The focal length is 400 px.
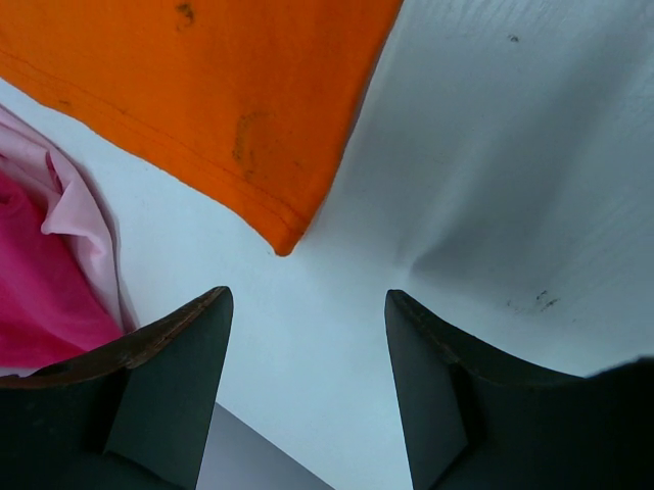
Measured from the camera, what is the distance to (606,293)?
0.407ft

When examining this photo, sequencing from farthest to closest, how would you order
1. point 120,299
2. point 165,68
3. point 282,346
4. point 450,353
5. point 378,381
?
point 120,299 > point 282,346 > point 378,381 > point 165,68 > point 450,353

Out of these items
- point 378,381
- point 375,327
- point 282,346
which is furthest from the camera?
point 282,346

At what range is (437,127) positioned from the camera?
12.0cm

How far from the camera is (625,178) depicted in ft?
0.340

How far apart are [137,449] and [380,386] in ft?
0.522

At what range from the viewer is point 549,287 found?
13.3cm

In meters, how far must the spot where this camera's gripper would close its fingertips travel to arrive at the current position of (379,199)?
0.045

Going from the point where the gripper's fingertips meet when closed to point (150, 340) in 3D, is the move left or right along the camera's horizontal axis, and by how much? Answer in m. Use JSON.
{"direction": "left", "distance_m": 0.035}

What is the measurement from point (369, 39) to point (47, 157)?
0.215 meters

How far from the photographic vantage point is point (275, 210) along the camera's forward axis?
0.168 meters

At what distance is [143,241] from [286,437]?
0.195 meters

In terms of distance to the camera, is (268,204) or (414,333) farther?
(268,204)

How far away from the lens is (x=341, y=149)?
140 millimetres

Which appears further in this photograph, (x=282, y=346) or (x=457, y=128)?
(x=282, y=346)

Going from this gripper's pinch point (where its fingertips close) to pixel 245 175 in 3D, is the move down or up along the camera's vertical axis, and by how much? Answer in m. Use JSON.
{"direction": "up", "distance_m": 0.049}

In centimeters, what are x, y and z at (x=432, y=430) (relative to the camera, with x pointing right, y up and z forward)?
(2.5, -4.1, 9.1)

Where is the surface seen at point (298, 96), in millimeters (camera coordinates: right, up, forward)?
(-8, 52, 133)

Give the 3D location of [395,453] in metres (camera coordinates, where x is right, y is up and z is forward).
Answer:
(0.046, -0.128, 0.251)

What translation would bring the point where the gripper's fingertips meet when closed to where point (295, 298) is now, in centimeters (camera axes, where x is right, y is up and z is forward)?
(-0.8, -0.7, 5.8)

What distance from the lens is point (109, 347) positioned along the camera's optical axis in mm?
90

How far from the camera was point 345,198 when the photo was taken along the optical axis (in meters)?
0.153

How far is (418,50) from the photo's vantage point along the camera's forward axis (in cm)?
11.1

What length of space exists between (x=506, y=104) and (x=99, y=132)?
188 millimetres

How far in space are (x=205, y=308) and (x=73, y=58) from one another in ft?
0.477

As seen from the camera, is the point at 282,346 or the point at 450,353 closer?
the point at 450,353
